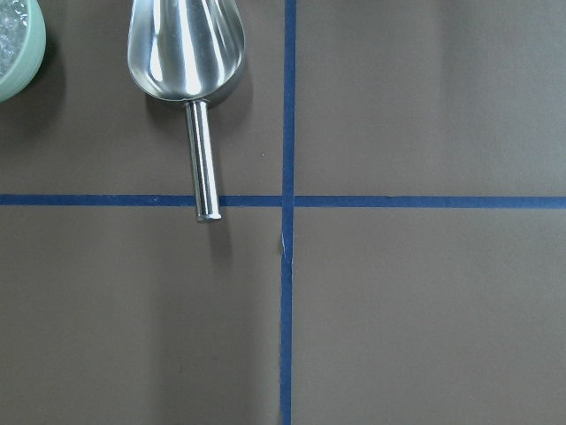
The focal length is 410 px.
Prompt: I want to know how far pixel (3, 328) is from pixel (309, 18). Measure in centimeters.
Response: 39.3 centimeters

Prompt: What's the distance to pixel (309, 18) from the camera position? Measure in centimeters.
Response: 36.4 centimeters

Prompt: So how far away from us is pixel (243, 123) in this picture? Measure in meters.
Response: 0.364 meters

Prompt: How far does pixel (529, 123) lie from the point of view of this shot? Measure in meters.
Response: 0.353 meters

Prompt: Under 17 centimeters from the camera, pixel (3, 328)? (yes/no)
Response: no

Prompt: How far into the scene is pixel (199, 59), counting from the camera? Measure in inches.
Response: 13.4 inches

